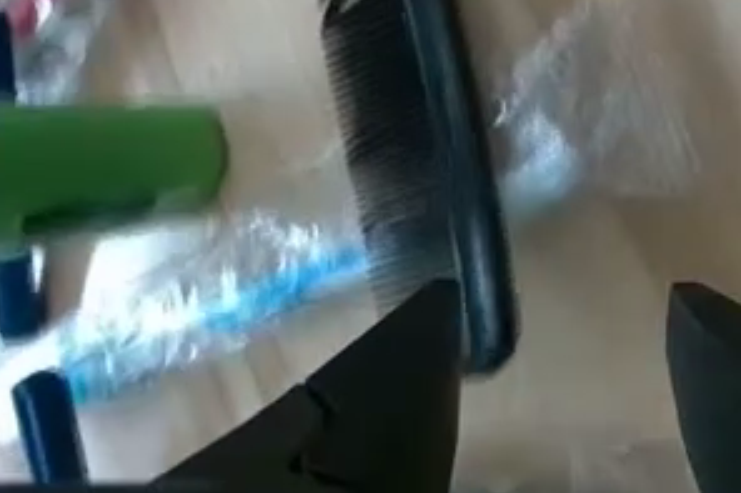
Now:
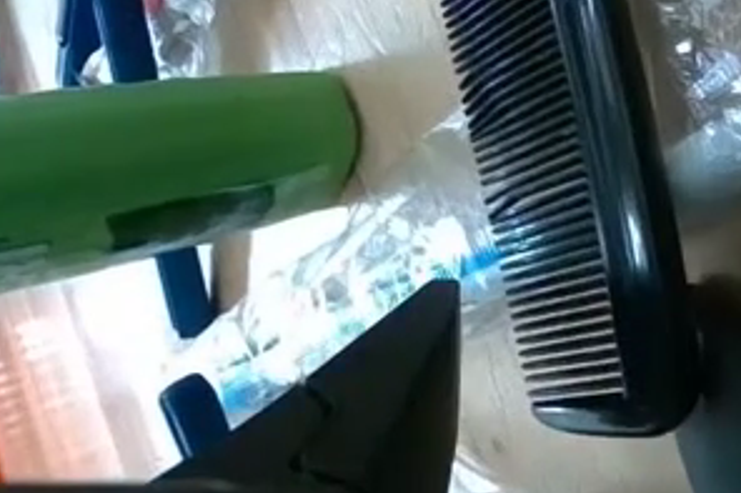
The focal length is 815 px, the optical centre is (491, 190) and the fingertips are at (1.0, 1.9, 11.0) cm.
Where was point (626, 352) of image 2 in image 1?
[469, 318]
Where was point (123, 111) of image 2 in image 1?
[44, 128]
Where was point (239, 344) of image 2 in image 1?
[95, 340]
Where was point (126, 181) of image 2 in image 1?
[45, 185]
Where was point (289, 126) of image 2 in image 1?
[176, 149]
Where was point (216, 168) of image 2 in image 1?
[116, 179]
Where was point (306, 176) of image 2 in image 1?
[182, 190]
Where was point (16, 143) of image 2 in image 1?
out of view
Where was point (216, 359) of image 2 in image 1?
[67, 355]
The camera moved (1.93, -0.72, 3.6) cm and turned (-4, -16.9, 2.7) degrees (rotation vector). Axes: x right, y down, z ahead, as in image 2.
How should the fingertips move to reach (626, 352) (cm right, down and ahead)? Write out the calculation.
Match in image 1: (469, 318)
Lens distortion: small
Without the rotation = (469, 318) rotated by (4, 16.9, -2.7) degrees = (719, 259)
Parallax in x = 719 − 626 = 93 px
Pixels from centre = 719 − 491 = 228 px
Depth = (focal length × move right − pixels from centre × move ahead) / parallax = (815 × 1.93 − 228 × 3.6) / 93 = (1572.95 − 820.8) / 93 = 752.15 / 93 = 8.1 cm
Right of the camera = (x − centre x) × depth / focal length = (626 − 491) × 8.1 / 815 = 1.3 cm
Down from the camera = (y − centre y) × depth / focal length = (352 − 190) × 8.1 / 815 = 1.6 cm
From the fingertips = (right, down, depth) − fingertips = (1.3, 1.6, 8.1) − (1.0, 1.9, 11.0) = (0.3, -0.3, -2.9) cm
Would the fingertips close on that exact spot? maybe
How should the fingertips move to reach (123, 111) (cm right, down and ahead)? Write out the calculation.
Match in image 1: (44, 128)
Lens distortion: small
Without the rotation = (44, 128) rotated by (4, 16.9, -2.7) degrees = (315, 93)
Parallax in x = 315 − 123 = 192 px
Pixels from centre = 315 − 491 = -176 px
Depth = (focal length × move right − pixels from centre × move ahead) / parallax = (815 × 1.93 − (-176) × 3.6) / 192 = (1572.95 − (-633.6)) / 192 = 2206.55 / 192 = 11.5 cm
Right of the camera = (x − centre x) × depth / focal length = (123 − 491) × 11.5 / 815 = -5.2 cm
Down from the camera = (y − centre y) × depth / focal length = (111 − 190) × 11.5 / 815 = -1.1 cm
From the fingertips = (right, down, depth) − fingertips = (-5.2, -1.1, 11.5) − (1.0, 1.9, 11.0) = (-6.2, -3.0, 0.5) cm
Would the fingertips close on that exact spot? no
